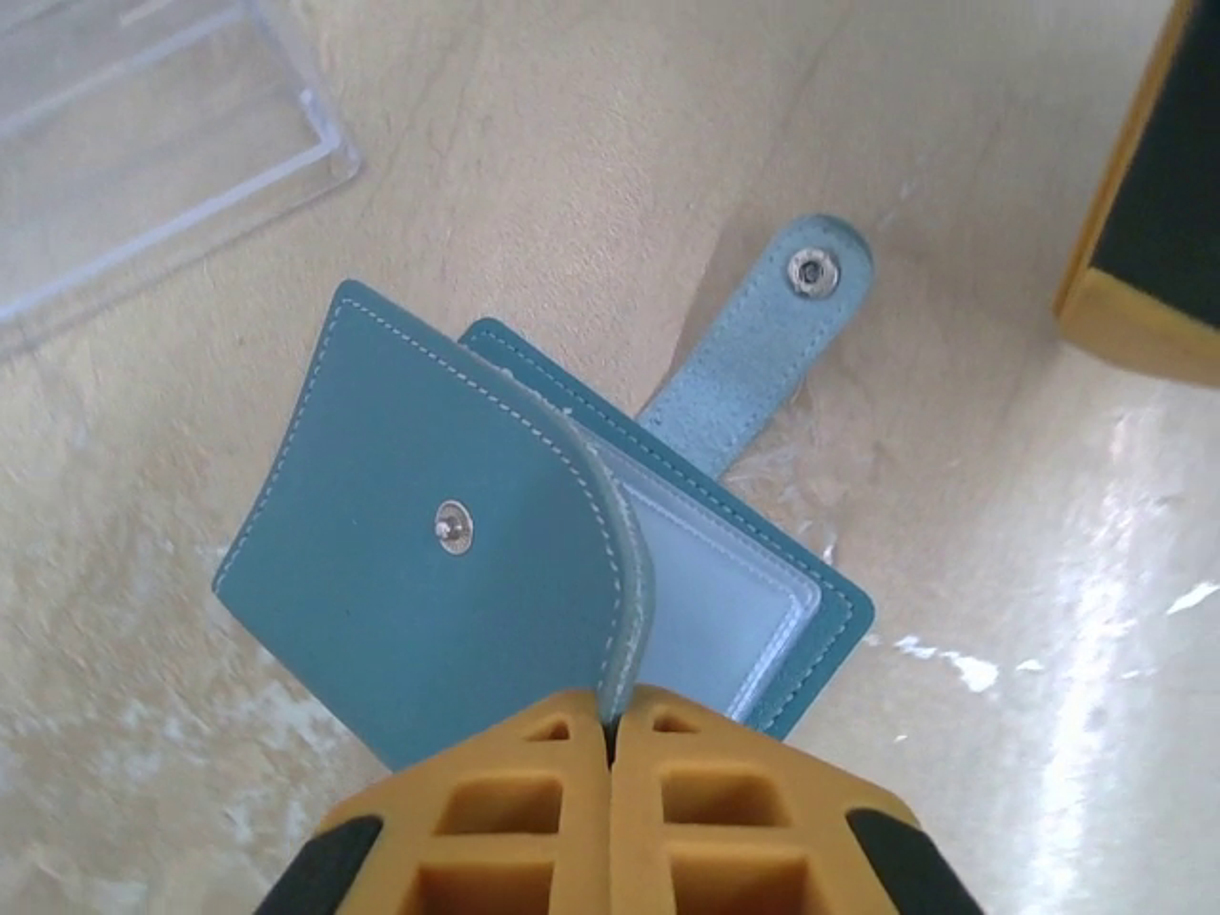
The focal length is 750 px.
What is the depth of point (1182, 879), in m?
0.133
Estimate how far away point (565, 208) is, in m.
0.175
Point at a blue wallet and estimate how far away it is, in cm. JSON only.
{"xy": [467, 544], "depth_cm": 10.7}
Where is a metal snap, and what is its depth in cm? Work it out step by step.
Pixel: (811, 267)
Edges: (788, 273), (839, 273)
Apparent span = 839 - 788 = 51 px
Actual span ~ 1.1 cm
Depth = focal length * actual span / apparent span = 750 * 1.1 / 51 = 16.2 cm
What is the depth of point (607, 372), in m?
0.165
